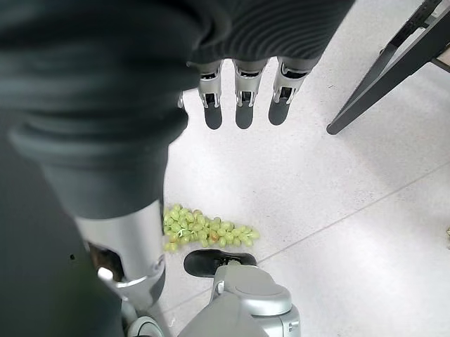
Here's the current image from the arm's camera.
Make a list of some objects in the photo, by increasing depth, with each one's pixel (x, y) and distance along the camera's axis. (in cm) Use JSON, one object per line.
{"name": "black metal stand", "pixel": [378, 81], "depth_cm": 38.9}
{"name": "green grape bunch", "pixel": [182, 225], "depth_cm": 58.6}

